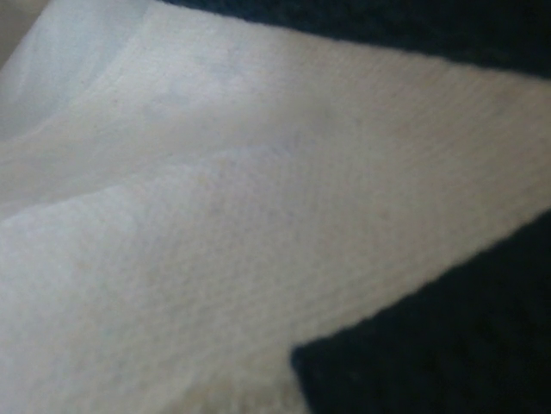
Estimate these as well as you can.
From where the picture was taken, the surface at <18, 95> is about 17.3 cm away.
